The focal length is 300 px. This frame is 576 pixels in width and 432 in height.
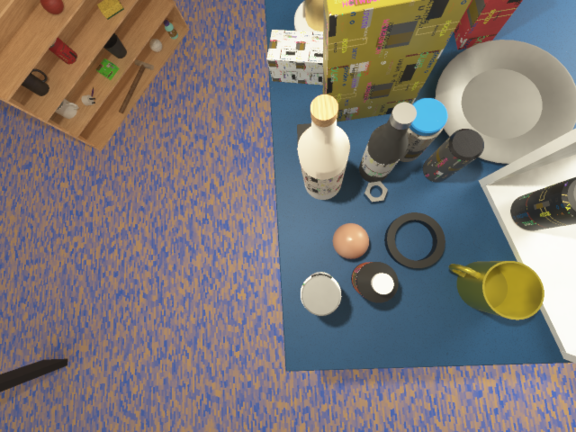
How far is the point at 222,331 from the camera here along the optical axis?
4.827ft

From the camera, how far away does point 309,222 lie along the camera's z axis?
615mm

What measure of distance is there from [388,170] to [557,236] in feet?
1.08

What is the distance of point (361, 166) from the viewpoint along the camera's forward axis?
1.937 feet

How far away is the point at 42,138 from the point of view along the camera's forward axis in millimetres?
1757

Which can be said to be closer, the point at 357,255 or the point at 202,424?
the point at 357,255

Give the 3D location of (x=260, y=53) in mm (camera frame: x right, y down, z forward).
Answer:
(-153, -905, 1691)

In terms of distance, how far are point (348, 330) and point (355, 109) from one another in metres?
0.43

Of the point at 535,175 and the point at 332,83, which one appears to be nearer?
the point at 332,83

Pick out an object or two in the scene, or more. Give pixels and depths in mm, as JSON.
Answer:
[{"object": "bottle", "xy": [374, 281], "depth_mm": 445}, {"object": "ball", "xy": [350, 240], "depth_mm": 535}, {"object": "box", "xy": [296, 57], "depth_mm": 595}]

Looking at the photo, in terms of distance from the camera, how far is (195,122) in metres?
1.67

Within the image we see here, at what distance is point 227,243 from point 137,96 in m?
1.00

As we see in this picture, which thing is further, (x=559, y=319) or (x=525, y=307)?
(x=559, y=319)

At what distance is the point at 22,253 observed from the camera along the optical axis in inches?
65.10

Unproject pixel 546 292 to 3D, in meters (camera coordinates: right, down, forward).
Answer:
(0.456, 0.134, 0.535)

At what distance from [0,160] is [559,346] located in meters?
2.53

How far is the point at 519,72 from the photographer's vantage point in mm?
613

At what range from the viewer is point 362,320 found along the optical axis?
0.57 meters
